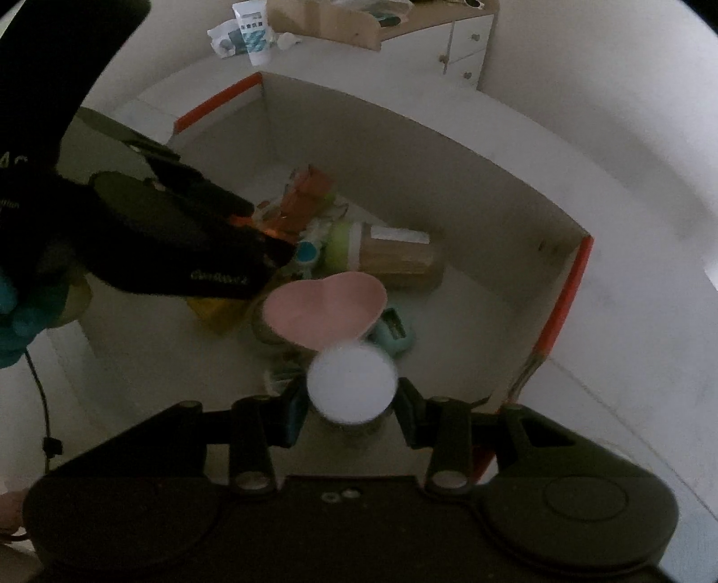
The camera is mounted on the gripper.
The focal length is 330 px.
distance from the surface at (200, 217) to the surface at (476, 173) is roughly 15.5 centimeters
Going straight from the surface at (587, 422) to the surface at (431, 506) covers 24.5 centimeters.
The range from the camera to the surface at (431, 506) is 4.9 centimeters.
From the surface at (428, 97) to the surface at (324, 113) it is 23.3 centimeters.
